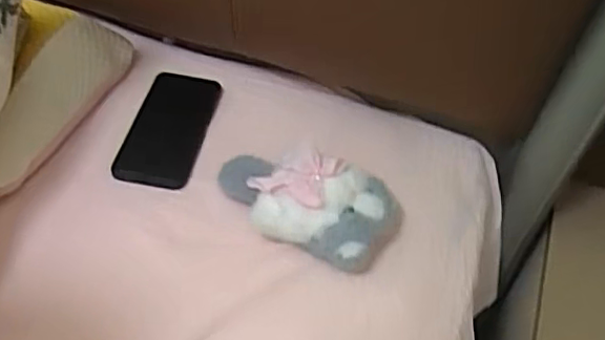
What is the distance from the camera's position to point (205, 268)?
0.59 metres

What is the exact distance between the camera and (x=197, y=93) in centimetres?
75.6

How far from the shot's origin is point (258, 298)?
57.4 centimetres

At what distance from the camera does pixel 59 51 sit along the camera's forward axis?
685mm

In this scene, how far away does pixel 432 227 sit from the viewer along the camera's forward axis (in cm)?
63.6

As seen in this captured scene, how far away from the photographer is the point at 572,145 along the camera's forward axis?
66.4cm

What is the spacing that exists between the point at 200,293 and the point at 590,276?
0.48 metres

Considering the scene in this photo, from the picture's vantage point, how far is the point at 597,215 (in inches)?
30.39

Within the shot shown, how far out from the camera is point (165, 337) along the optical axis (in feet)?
1.78

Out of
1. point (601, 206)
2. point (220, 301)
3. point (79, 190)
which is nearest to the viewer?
point (220, 301)

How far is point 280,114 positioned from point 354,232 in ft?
0.72

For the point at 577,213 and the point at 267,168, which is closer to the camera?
the point at 267,168

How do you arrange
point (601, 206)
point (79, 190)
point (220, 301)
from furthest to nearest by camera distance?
point (601, 206), point (79, 190), point (220, 301)

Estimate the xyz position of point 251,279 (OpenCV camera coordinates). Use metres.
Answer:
(-0.047, 0.102, 0.585)

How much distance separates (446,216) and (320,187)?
0.14m

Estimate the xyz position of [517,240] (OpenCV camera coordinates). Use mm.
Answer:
(257, 85, 757)

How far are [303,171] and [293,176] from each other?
10 millimetres

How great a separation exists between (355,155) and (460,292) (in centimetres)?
18.4

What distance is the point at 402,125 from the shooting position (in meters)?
0.75

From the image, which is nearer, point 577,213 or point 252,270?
point 252,270

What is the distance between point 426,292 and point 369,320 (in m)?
0.06

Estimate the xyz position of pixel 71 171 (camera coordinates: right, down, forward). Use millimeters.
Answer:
(-240, 2, 658)

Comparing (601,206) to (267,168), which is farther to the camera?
(601,206)
